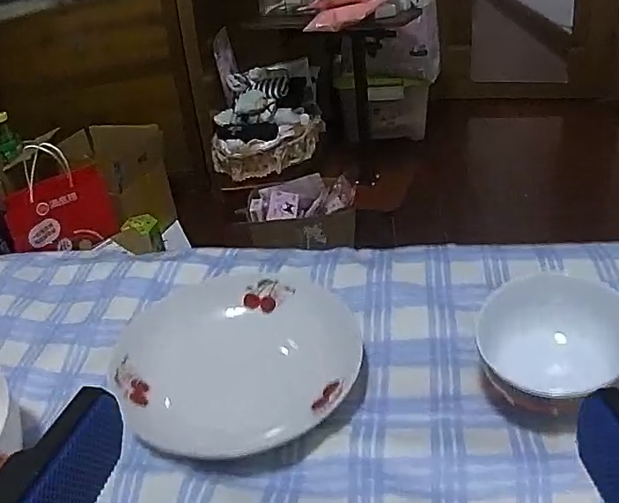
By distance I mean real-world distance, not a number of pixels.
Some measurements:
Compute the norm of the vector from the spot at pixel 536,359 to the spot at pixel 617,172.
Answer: 143 cm.
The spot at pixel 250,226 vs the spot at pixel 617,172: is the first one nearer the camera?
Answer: Yep.
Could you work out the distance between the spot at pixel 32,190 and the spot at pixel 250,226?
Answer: 49 cm.
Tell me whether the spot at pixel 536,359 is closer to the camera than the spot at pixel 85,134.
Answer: Yep.
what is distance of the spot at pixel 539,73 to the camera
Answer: 191 cm.
